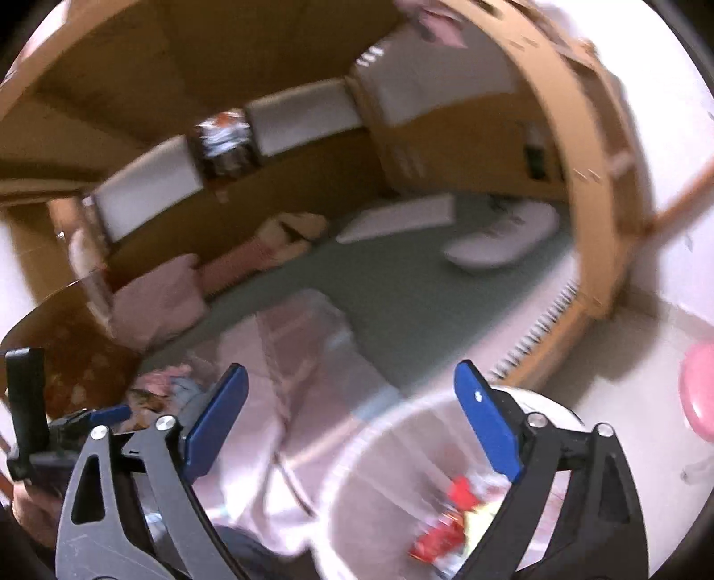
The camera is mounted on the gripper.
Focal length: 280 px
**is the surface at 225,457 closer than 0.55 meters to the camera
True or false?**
true

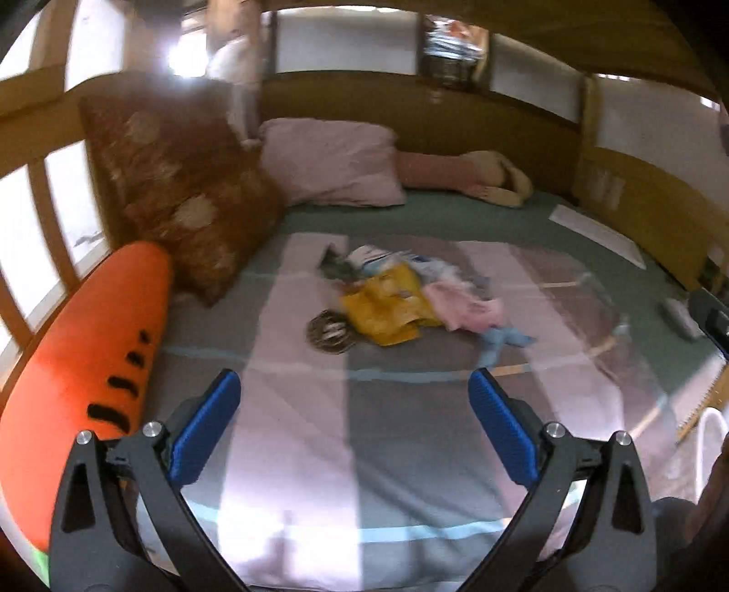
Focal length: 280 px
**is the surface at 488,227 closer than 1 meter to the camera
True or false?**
true

